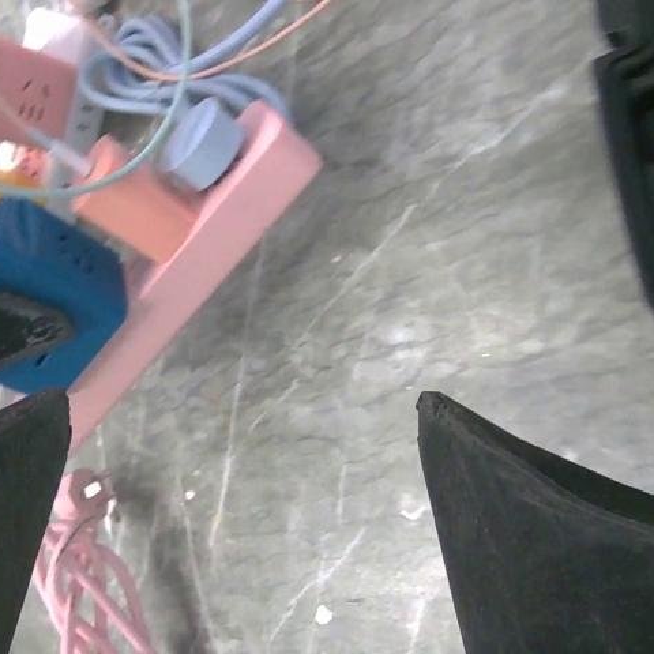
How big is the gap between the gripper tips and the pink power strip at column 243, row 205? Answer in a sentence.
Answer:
The pink power strip at column 243, row 205 is 10.9cm away.
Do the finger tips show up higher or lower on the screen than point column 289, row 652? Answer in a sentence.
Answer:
The finger tips are higher in the photo.
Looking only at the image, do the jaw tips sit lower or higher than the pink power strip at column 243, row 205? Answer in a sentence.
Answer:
The jaw tips are lower in the image.
